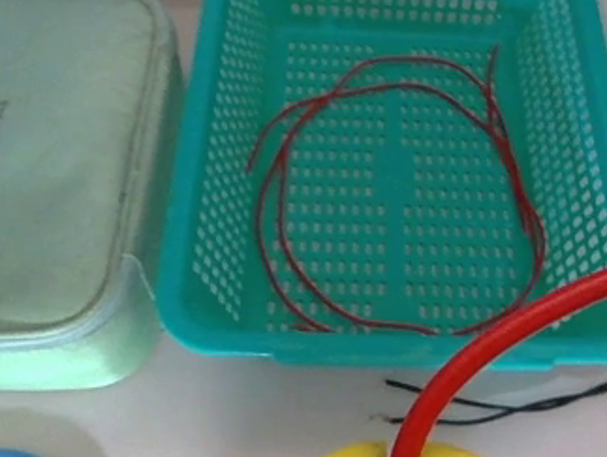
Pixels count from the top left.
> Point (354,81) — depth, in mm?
Around 577 millimeters.
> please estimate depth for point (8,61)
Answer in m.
Around 0.478 meters.
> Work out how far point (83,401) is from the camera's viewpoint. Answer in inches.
Around 18.3 inches.
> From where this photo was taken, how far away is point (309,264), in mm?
Around 500 millimeters.
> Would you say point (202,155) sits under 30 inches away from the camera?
Yes.
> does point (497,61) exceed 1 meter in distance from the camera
No.
